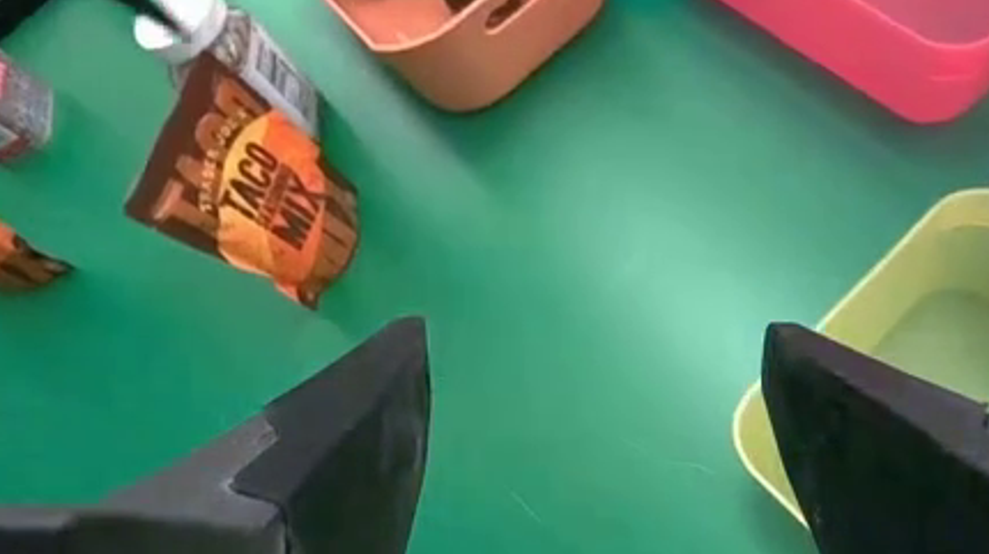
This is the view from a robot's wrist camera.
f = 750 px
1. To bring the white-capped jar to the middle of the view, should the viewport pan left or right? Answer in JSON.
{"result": "left"}
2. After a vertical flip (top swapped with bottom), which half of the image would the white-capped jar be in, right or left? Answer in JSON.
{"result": "left"}
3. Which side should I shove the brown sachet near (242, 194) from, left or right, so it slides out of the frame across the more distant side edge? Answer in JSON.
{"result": "left"}
